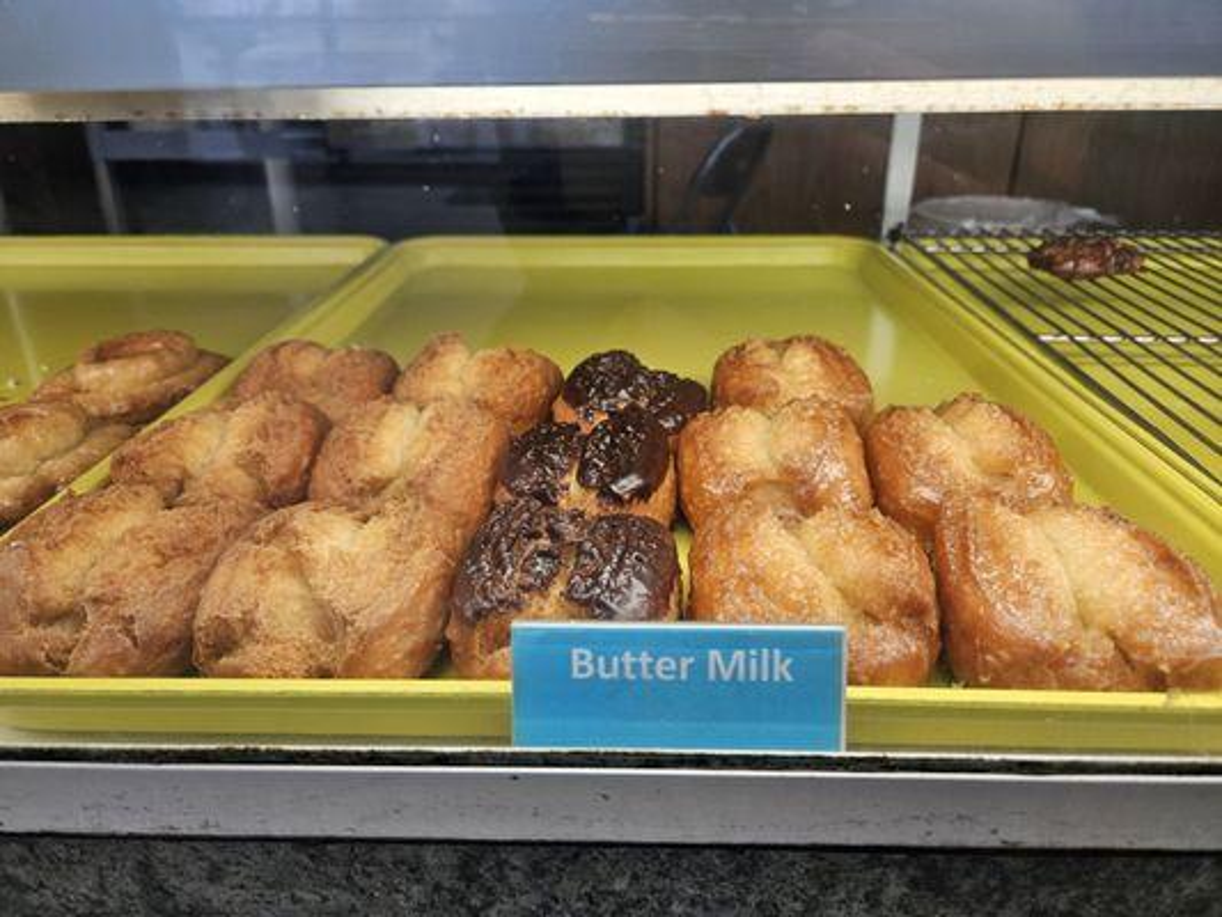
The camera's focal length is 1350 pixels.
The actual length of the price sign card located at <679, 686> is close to 90 millimetres.
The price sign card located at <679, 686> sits 372 millimetres from the camera.
